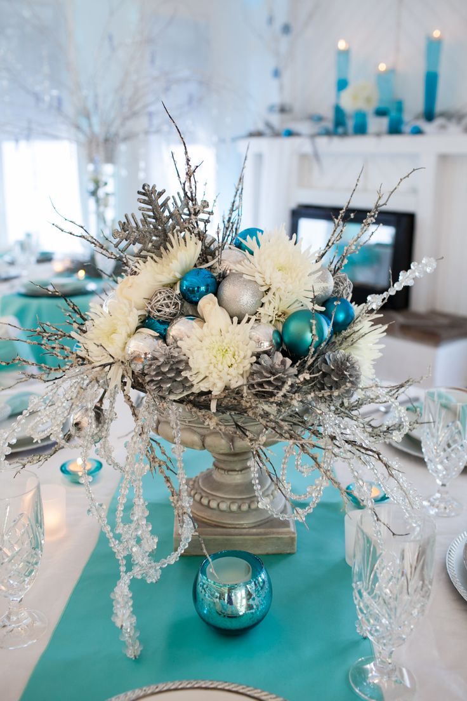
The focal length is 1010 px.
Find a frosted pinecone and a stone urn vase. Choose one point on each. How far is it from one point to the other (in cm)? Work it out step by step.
Frosted pinecone: at (167, 372), depth ≈ 114.8 cm
Stone urn vase: at (230, 491), depth ≈ 130.7 cm
Difference across the image ≈ 17.3 cm
Depth difference = 130.7 - 114.8 = 15.9 cm
Total distance = √(difference across the image² + depth difference²) = √(17.3² + 15.9²) = 23.5 cm
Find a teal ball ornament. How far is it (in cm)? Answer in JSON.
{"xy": [304, 331], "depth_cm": 116.9}
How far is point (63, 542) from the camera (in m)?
1.302
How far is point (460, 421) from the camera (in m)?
1.337
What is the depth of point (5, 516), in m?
1.126
